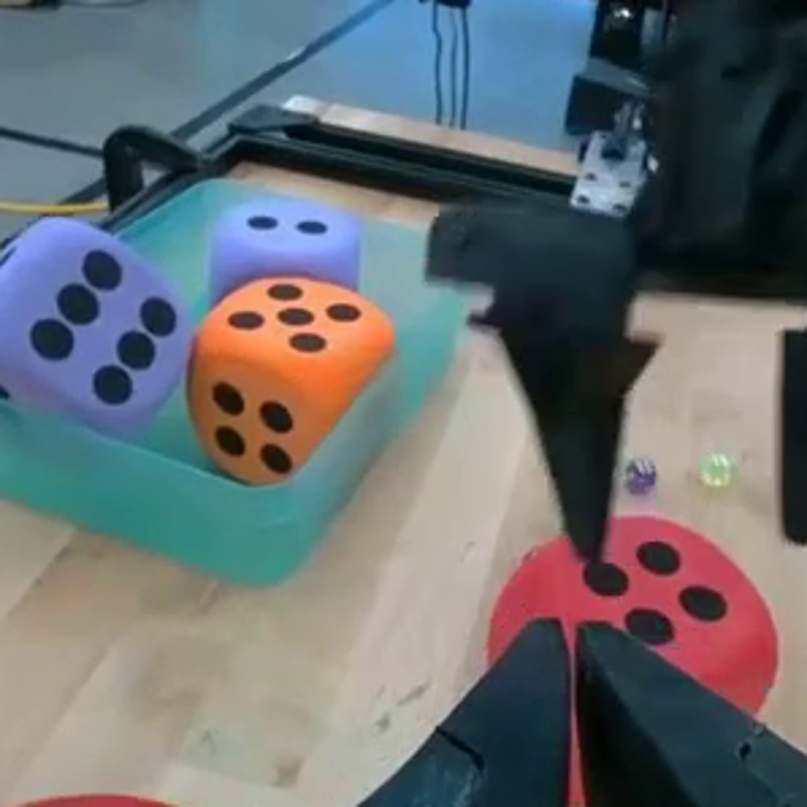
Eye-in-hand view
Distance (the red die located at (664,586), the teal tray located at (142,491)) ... 21.7cm.
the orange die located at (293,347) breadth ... 10.1cm.
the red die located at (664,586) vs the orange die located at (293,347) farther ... The orange die.
